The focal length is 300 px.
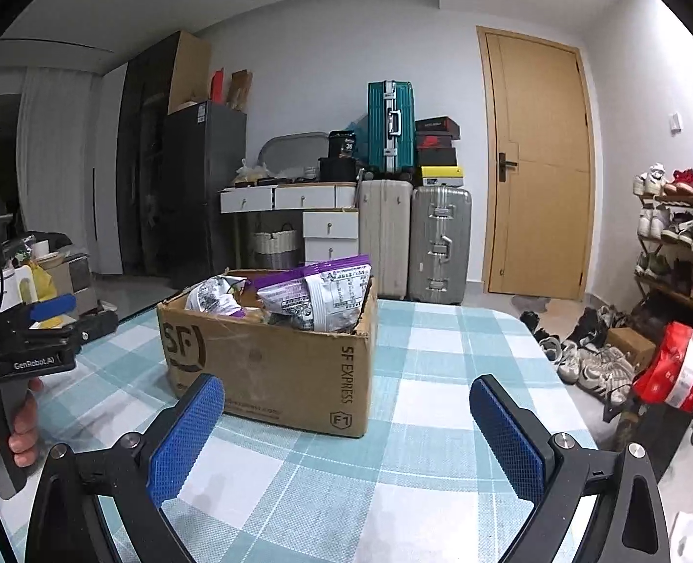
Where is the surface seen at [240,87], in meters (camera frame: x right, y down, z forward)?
(-1.058, -1.975, 2.429)

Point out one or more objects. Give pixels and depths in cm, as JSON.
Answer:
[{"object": "snack-filled cardboard box", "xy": [279, 362], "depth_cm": 21.9}]

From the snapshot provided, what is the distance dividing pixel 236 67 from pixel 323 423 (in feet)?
11.340

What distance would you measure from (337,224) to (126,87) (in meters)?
3.182

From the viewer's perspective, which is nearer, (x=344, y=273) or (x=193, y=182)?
(x=344, y=273)

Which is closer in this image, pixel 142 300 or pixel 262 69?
pixel 142 300

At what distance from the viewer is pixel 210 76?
2.497 metres

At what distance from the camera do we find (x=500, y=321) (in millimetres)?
498

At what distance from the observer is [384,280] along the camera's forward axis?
1986 millimetres

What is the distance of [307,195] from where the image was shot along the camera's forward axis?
1981mm

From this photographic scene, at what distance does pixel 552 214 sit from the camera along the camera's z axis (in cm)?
225.0

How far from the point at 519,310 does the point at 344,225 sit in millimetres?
1514

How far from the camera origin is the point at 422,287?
1.923 m

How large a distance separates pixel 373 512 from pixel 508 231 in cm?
269.5

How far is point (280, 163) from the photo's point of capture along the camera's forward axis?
2.487 m

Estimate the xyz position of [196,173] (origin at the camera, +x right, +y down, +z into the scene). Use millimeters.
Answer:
(-1212, -888, 2107)

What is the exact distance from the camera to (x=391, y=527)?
15.2 cm
